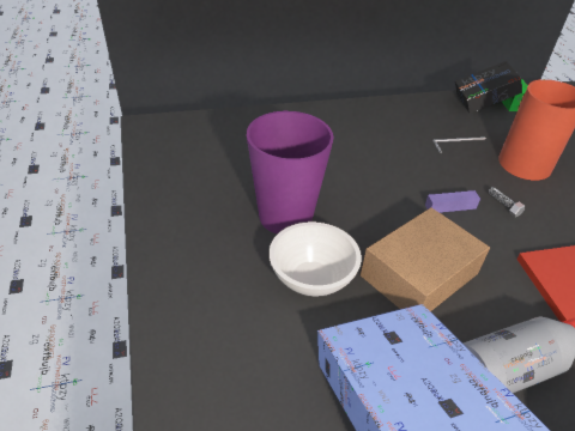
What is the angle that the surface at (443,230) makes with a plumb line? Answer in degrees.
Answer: 90°.
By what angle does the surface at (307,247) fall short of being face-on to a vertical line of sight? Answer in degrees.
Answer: 53°.
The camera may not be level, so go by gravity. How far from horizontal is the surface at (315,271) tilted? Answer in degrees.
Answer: 0°.
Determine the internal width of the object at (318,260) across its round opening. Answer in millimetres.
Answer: 82 millimeters.
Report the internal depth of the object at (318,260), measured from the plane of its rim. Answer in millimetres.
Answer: 34 millimeters.
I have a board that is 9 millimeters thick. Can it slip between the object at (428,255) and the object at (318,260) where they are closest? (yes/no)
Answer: No.
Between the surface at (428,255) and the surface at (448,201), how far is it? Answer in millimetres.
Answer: 130 millimeters.
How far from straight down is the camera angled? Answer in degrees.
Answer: 48°.
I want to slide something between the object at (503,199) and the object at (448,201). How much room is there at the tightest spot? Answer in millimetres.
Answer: 26 millimeters.
